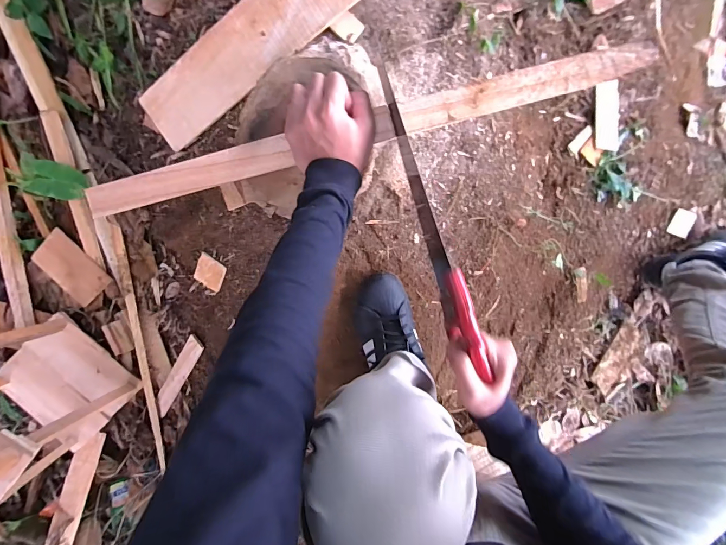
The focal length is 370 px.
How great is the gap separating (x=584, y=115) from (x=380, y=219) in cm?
50.5

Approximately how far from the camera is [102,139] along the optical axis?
73.6 cm

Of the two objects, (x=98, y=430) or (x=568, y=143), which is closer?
(x=568, y=143)

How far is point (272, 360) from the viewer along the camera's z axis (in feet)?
0.852

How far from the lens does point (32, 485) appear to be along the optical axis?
0.888 m

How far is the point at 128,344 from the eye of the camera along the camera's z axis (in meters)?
0.836

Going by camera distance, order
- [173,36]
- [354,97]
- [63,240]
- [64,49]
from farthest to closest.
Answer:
[63,240]
[64,49]
[173,36]
[354,97]

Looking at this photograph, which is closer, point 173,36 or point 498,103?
point 498,103

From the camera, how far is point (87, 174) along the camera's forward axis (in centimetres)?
74.8

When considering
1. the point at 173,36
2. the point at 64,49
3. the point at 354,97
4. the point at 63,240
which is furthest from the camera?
the point at 63,240

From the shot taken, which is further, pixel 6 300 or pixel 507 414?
pixel 6 300

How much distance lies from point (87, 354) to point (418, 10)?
947 millimetres

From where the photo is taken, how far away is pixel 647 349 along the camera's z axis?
878 millimetres

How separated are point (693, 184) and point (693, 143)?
0.094 m

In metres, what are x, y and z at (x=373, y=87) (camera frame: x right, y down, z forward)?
(0.014, -0.228, 0.455)

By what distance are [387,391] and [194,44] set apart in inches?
24.82

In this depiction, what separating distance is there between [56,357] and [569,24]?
130.0 centimetres

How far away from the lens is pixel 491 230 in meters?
0.674

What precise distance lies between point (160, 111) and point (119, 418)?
68.6cm

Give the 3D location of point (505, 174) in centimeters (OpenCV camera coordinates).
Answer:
(25.8, -17.7, 66.7)

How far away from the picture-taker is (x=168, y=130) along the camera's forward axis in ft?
2.077

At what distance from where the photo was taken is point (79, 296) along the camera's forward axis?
834 millimetres

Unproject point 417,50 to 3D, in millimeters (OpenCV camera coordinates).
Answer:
(87, -354, 589)
